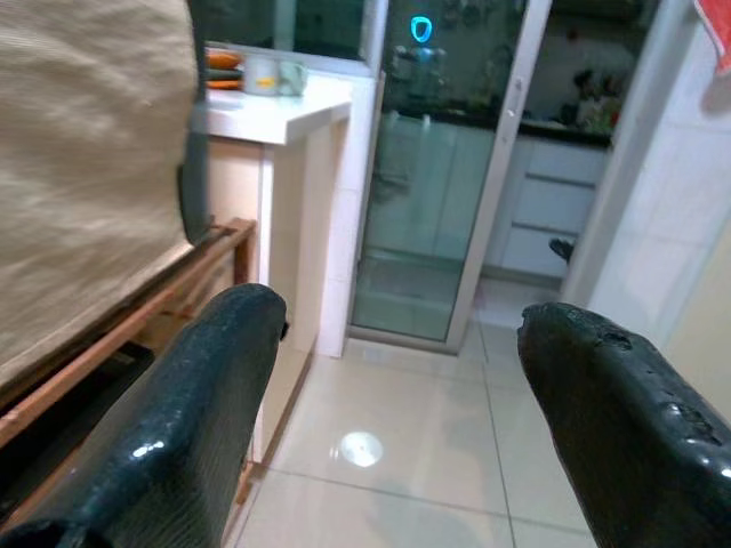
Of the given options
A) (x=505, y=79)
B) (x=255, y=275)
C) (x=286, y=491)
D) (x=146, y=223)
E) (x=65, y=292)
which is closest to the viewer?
(x=65, y=292)

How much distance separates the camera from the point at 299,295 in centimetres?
103.3

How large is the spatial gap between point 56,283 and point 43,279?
1.4 centimetres

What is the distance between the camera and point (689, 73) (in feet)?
3.344

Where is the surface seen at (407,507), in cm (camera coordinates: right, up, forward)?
(9.4, -50.4, 97.2)

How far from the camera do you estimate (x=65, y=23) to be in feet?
1.037

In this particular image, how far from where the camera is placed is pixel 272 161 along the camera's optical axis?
0.717 metres

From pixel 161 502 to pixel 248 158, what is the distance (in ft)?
2.304

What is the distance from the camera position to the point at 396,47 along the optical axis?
1.225 m

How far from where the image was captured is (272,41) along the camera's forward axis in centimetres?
119.9

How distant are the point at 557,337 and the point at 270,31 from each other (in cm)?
130.2

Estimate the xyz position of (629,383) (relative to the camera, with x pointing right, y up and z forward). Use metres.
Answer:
(0.039, -0.017, 0.067)

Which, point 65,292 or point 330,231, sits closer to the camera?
point 65,292

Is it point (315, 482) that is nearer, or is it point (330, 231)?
point (315, 482)

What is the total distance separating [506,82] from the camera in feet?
3.994

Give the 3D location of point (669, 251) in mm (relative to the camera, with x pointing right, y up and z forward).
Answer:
(780, 44, 1161)

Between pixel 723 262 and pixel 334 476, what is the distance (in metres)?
1.044

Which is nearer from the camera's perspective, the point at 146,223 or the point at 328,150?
the point at 146,223

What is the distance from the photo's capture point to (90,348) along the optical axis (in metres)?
0.404

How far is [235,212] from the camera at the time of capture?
2.453 ft

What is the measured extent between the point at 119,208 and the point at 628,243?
3.855 ft

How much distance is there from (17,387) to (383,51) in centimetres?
105.6

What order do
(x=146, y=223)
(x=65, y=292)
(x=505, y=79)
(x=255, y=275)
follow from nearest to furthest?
(x=65, y=292) → (x=146, y=223) → (x=255, y=275) → (x=505, y=79)
